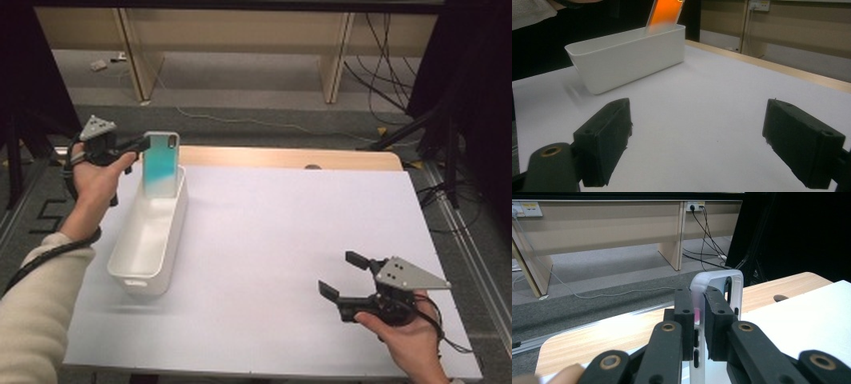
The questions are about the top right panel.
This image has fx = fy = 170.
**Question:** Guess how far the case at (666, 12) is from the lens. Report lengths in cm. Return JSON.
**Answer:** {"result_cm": 44.7}

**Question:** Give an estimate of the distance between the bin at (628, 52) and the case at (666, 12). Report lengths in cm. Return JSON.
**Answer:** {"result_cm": 16.1}

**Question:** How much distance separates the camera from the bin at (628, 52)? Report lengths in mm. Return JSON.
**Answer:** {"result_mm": 373}

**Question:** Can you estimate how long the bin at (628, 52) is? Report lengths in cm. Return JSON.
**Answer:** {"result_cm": 25.7}

